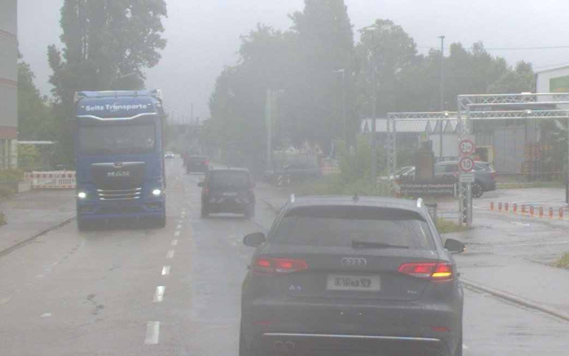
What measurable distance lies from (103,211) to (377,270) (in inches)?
1598

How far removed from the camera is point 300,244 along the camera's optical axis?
45.1 feet

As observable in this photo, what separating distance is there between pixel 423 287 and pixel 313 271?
0.82m

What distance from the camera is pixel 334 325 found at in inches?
539

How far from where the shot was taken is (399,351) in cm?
1374

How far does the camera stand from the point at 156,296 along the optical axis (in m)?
23.9

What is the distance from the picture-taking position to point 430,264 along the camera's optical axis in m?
13.7

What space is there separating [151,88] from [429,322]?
142 ft

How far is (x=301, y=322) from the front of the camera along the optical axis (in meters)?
13.7

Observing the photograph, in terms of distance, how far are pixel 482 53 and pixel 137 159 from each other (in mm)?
24071

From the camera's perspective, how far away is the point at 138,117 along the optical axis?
177 ft

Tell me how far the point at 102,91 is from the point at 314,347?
43.5m

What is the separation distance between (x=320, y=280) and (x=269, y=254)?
1.44 feet

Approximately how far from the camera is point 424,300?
13704 millimetres

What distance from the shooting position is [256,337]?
13779mm

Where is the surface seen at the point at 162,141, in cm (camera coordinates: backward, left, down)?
(-5388, 348, -104)

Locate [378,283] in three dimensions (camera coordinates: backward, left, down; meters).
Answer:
(-13.78, -0.69, 0.77)

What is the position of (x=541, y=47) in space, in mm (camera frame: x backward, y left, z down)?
(-30648, -4221, -2111)
